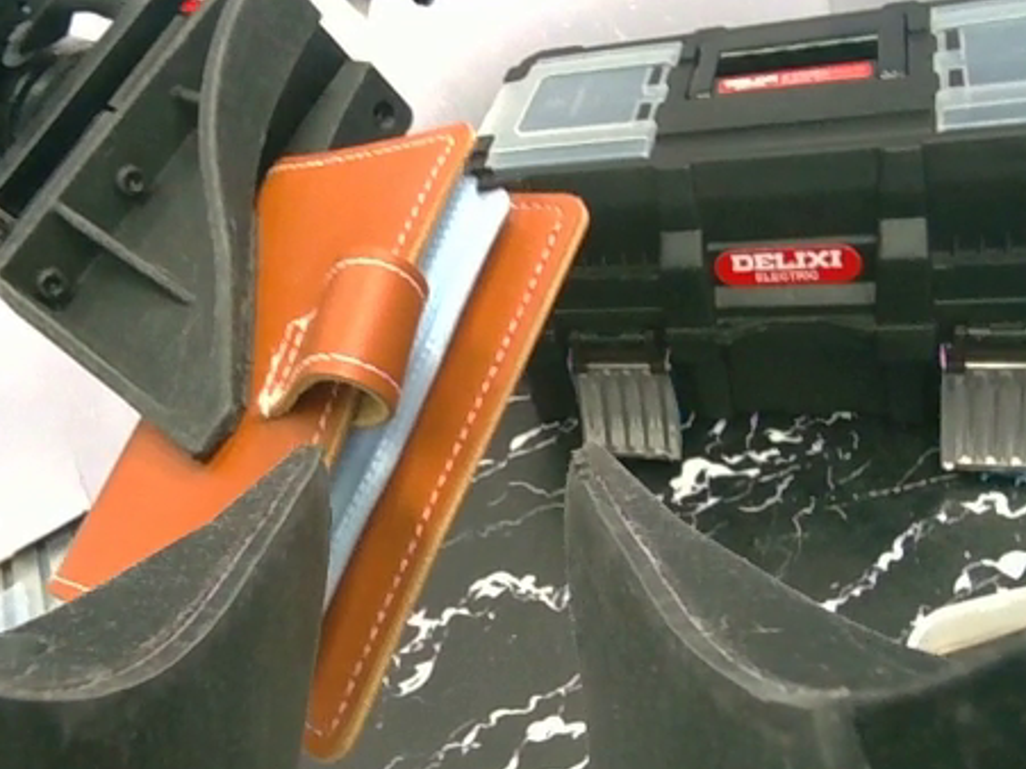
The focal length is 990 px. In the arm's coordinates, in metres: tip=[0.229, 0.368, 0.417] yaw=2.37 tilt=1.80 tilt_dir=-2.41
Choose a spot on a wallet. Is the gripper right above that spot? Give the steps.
Wallet: pixel (351, 203)
Spot straight below the gripper: (462, 509)
Offset right in the image ≈ -0.012 m
Offset up in the image ≈ 0.060 m
Image right, in the arm's axes = (cos(yaw), sin(yaw)) = (cos(2.37), sin(2.37)) = (-0.717, 0.697)
Image up, in the arm's axes = (-sin(yaw), cos(yaw)) = (-0.697, -0.717)
Move = offset right · image right + offset up · image up = -0.012 · (-0.717, 0.697) + 0.060 · (-0.697, -0.717) = (-0.033, -0.051) m
New position = tip + move = (0.229, 0.368) + (-0.033, -0.051) = (0.196, 0.317) m
Length of the move = √((-0.033)² + (-0.051)²) = 0.061 m
Lined up (within 0.02 m)? 0.061 ≥ 0.02, so no
